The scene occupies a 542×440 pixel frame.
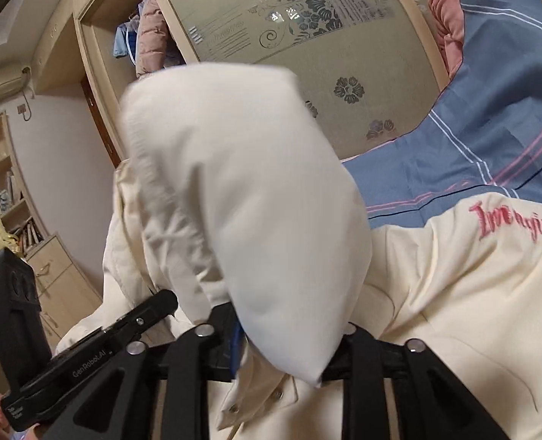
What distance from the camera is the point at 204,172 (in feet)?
0.281

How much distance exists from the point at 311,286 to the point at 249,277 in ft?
0.072

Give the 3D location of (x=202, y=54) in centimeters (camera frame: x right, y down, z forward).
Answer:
(-24.7, -59.3, 66.2)

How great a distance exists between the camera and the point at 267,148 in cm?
8.3

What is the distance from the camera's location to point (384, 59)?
512 mm

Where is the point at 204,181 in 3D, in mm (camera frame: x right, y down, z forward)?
(-25, -15, 86)

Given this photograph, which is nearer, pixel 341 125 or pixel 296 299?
pixel 296 299

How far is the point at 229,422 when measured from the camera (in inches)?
3.73

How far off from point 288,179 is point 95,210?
2.115 m

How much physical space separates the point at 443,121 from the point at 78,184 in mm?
2245

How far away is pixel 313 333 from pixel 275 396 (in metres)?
0.080

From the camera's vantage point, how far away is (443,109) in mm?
349

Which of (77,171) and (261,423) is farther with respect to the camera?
(77,171)

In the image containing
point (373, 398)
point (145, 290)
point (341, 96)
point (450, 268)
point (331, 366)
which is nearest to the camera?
point (373, 398)

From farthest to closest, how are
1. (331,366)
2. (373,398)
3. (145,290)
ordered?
(145,290) → (331,366) → (373,398)

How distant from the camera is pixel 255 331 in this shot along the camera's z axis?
8.1 centimetres

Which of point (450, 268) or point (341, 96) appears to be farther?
point (341, 96)

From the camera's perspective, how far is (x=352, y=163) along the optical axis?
522 millimetres

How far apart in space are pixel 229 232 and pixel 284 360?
5.1 cm

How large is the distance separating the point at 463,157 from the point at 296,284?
383mm

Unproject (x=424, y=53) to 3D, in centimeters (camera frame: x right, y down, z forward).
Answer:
(45.0, -50.3, 45.3)

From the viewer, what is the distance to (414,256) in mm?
147

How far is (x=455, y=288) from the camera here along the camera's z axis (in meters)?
0.116
